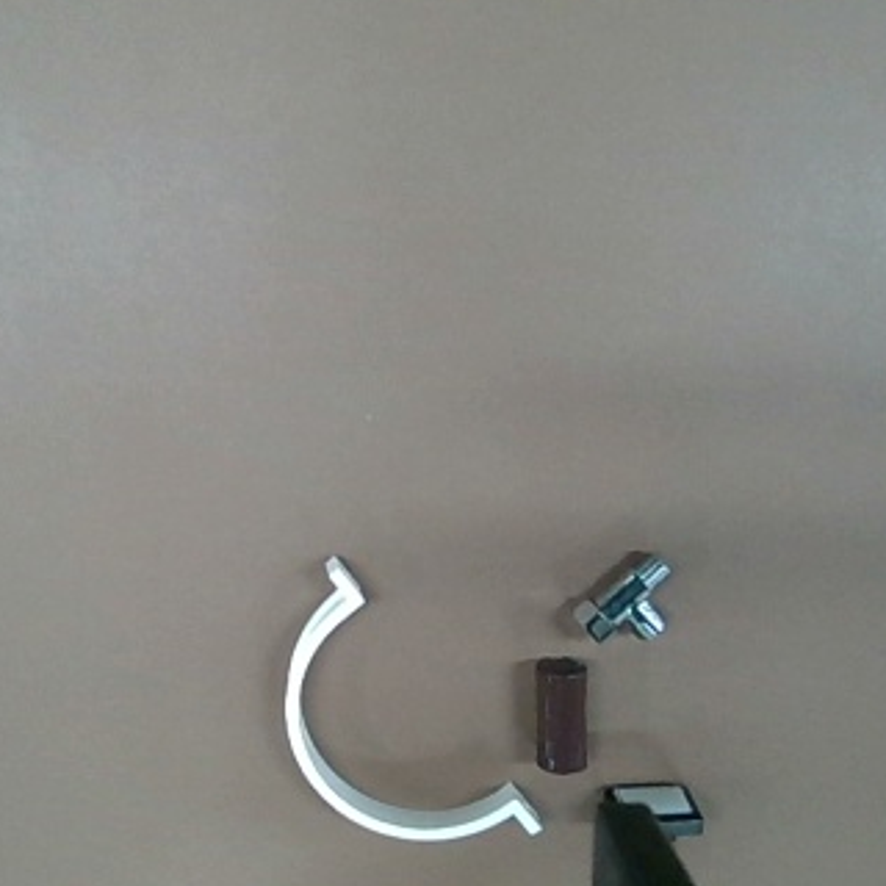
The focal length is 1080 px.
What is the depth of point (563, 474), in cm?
61.4
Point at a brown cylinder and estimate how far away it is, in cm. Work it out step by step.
Location: (560, 679)
Endpoints: (560, 660), (560, 771)
Size in the image = 771 - 660 = 111 px
Actual size: about 6.5 cm
Depth = focal length * actual size / size in the image = 1080 * 6.5 / 111 = 63.2 cm
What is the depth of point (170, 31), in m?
0.576
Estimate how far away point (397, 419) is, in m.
0.608
